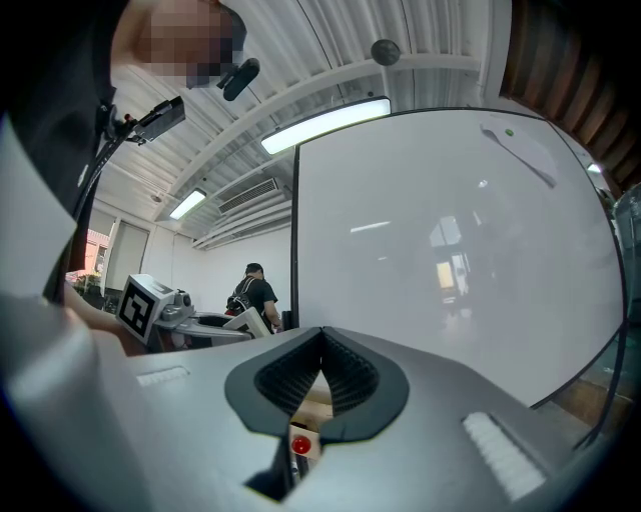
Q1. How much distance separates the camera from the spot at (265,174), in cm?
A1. 198.0 centimetres

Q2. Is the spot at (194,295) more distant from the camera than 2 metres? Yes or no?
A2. yes

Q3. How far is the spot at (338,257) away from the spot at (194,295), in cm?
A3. 448.8 centimetres

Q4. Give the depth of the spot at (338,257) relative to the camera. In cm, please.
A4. 32.8 centimetres

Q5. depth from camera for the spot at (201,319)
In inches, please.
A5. 7.6 inches

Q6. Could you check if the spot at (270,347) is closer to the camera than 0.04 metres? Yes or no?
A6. no

